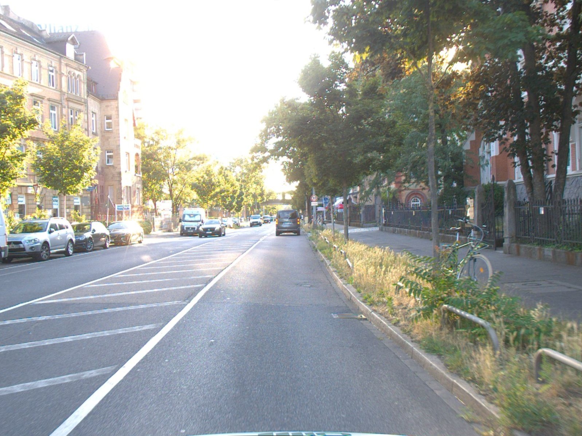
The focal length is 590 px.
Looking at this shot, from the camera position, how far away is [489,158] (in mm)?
36087

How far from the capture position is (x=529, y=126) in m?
14.3

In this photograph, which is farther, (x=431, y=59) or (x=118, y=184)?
(x=118, y=184)

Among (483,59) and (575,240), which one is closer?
(483,59)

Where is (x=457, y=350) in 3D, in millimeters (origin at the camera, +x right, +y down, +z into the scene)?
(1679, 1269, 5974)

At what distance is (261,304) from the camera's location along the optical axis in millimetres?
10472

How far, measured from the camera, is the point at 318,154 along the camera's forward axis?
21.3 meters

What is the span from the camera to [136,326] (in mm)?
8203

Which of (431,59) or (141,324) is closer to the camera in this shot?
(141,324)

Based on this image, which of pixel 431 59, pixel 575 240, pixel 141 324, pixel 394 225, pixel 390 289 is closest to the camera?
pixel 141 324

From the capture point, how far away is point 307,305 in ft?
35.1

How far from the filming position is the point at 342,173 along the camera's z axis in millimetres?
21330

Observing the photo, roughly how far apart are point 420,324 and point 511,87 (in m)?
8.71

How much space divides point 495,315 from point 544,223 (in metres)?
9.98

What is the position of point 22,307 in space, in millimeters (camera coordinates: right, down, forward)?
(-4647, 1477, 10053)

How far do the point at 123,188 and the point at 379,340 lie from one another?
190 ft

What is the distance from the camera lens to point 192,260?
20738 millimetres

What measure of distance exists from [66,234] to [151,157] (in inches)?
2114

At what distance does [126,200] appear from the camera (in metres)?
62.7

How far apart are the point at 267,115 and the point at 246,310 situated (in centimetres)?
4448

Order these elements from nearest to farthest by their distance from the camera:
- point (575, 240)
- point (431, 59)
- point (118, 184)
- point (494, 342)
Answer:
1. point (494, 342)
2. point (431, 59)
3. point (575, 240)
4. point (118, 184)

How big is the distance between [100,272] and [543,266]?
1164cm

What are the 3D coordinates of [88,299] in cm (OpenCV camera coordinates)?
(-381, 146, 1094)
